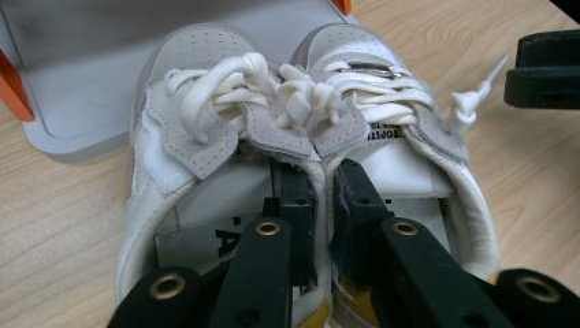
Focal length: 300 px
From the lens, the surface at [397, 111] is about 0.098 m away.
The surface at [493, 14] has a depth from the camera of 0.297 m.
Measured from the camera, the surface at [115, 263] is 0.158 m away.
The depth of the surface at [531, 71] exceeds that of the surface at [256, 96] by 0.079 m.
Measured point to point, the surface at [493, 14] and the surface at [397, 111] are 0.293 m apart.
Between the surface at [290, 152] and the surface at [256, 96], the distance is 0.025 m.
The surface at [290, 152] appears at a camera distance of 0.084 m.
